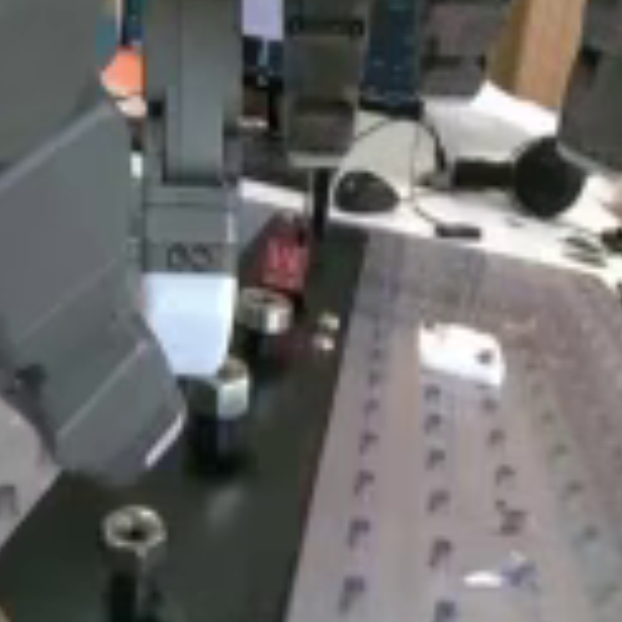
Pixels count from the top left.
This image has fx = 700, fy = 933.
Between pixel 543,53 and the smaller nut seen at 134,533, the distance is 2658 mm.
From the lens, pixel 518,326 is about 396 mm away.
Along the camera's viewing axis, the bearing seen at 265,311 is 278 mm out.
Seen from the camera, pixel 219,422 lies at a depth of 212 mm.
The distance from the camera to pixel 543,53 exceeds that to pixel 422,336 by 2209 mm.
